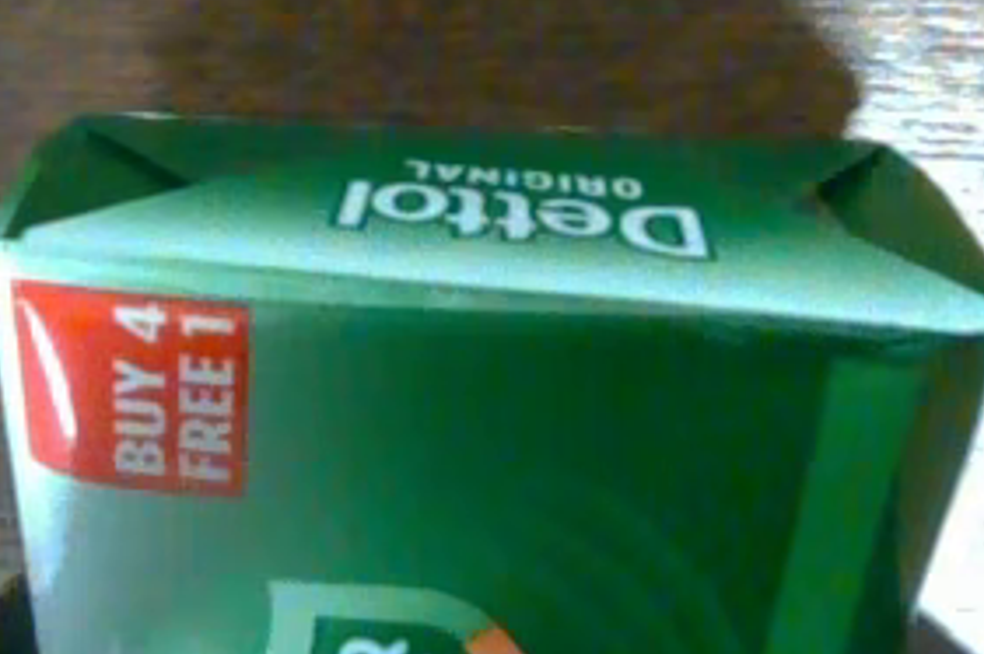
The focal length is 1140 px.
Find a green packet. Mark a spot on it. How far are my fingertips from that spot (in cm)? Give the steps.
Where the fingertips would meet: at (411, 609), depth ≈ 9.5 cm
Green packet: at (488, 407), depth ≈ 5.8 cm
Ahead = object depth - fingertip depth = 5.8 - 9.5 = -3.7 cm
Right of the fingertips ≈ 0.4 cm
Down from the fingertips ≈ -2.4 cm
Straight-line distance = √(ahead² + right² + down²) = √((-3.7)² + 0.4² + (-2.4)²) = 4.4 cm
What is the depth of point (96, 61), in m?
0.079
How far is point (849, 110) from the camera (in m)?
0.079
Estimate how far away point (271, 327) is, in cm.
5.7
